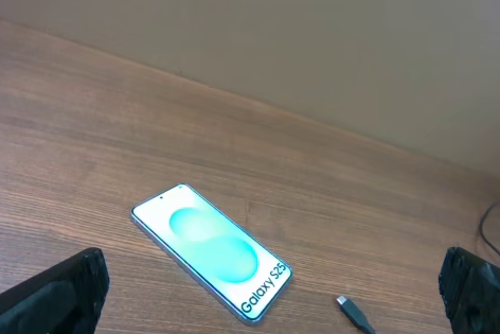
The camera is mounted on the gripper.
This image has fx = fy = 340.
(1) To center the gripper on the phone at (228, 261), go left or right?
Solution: left
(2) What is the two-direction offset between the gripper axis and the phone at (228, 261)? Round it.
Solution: left 0.04 meters, then down 0.16 meters
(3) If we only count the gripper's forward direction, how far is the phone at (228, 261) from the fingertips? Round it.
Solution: approx. 0.16 meters
